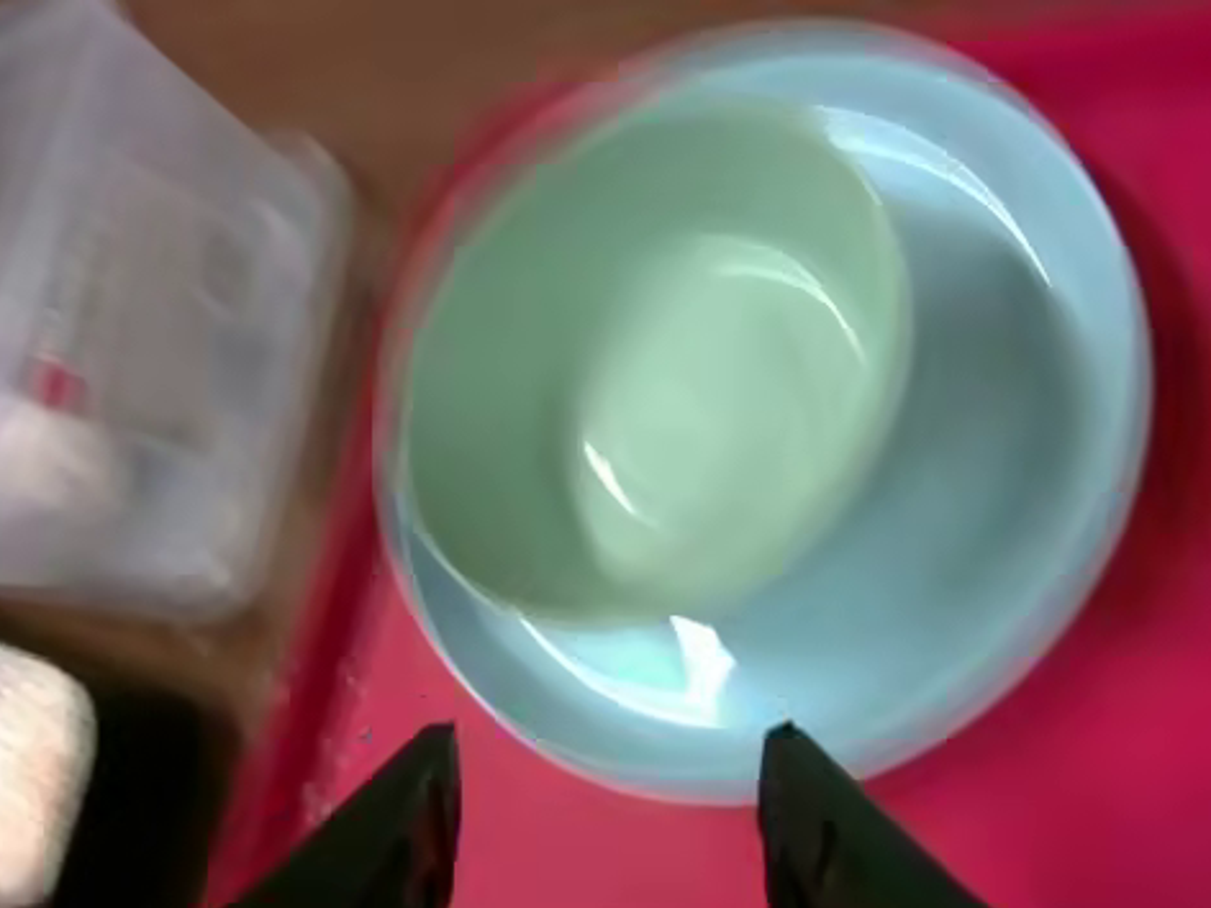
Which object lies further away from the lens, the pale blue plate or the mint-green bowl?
The mint-green bowl
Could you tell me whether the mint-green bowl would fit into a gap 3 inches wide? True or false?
False
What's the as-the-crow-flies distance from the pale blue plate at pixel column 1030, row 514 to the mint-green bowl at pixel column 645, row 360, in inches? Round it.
4 inches
